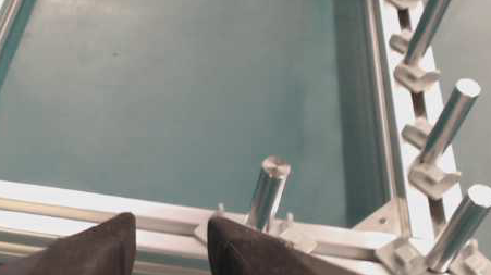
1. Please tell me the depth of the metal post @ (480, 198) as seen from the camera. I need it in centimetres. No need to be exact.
29
